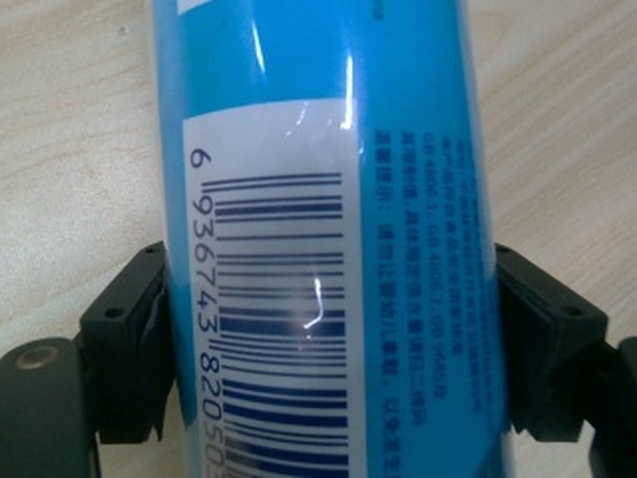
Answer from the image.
- Camera distance of the point at (325, 194)?
- Approx. 59mm
- Quick one: depth of the point at (604, 60)?
- Approx. 149mm
- What is the distance between the camera and the point at (100, 433)?
- Approx. 67mm
